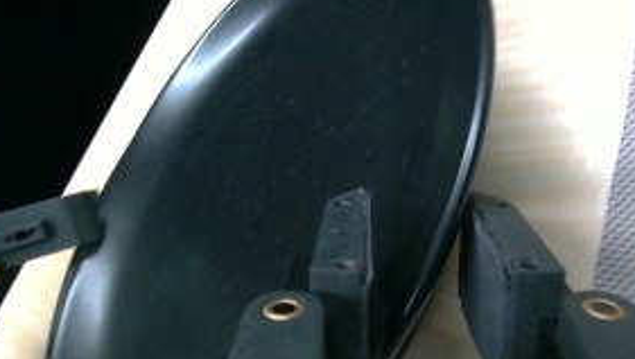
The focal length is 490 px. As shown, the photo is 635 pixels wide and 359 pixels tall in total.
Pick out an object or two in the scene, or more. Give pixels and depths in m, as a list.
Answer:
- plate (292,132): 0.202 m

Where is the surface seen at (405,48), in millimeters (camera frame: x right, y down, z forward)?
(29, -42, 157)

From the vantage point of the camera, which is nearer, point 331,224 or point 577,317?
point 577,317

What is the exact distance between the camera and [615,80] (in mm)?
143

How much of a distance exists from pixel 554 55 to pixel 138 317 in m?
0.193

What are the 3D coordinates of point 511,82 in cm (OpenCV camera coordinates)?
(7.0, -3.5, 17.1)

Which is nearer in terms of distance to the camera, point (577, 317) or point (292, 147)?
point (577, 317)

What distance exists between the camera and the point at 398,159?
13.9cm

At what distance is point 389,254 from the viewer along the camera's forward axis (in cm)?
10.8

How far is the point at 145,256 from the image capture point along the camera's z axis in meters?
0.231

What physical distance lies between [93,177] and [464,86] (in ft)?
1.243

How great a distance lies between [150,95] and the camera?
1.362 feet

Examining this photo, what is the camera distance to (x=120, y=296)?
225 mm

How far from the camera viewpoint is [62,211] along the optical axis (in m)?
0.228

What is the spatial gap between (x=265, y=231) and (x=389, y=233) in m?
0.081

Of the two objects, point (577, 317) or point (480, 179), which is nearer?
point (577, 317)

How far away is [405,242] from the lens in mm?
102

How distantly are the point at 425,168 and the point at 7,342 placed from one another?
1.220ft
